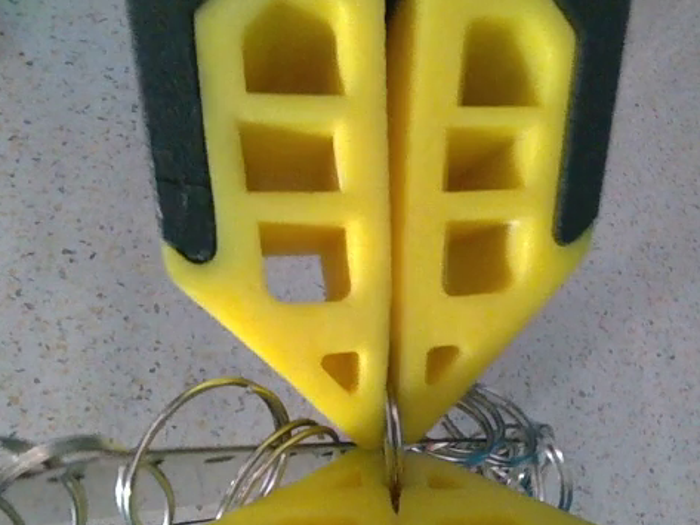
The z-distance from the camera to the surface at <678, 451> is 34.6 cm.
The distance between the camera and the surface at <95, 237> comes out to 28.2 cm.
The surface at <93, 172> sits 29.3 cm from the camera.
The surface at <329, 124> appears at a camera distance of 6.4 cm.
